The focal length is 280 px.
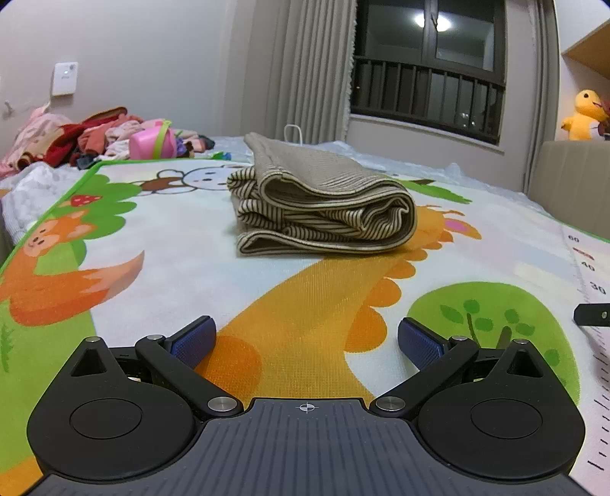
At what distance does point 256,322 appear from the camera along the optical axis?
0.501 feet

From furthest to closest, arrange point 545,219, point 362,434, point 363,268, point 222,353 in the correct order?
point 545,219 → point 363,268 → point 222,353 → point 362,434

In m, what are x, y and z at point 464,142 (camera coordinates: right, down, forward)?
(1.186, -0.824, 1.781)

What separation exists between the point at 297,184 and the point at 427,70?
2.29 metres

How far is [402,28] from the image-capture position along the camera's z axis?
5.564 ft

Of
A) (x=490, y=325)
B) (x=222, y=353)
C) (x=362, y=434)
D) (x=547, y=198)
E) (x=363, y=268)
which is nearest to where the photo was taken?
(x=362, y=434)

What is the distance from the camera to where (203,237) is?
239mm

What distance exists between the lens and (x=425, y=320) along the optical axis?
161 mm

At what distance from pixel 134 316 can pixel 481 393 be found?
171 millimetres

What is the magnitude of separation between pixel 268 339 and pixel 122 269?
0.424ft

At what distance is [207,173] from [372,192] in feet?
1.20

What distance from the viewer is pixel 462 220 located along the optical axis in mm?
343

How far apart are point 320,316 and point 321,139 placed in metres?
2.20

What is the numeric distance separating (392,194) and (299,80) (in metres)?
2.25

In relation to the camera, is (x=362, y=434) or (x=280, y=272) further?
(x=280, y=272)

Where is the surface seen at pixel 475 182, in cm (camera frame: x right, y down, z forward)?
(67.4, -27.8, 96.5)

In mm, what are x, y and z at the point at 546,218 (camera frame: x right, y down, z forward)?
(611, -88, 526)

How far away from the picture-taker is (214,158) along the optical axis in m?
0.60

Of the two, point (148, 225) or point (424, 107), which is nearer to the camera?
point (148, 225)

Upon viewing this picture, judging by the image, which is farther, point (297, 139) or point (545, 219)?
point (297, 139)

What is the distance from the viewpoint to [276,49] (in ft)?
6.42

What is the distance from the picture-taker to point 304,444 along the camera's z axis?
0.05 metres

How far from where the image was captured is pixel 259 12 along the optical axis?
5.260ft
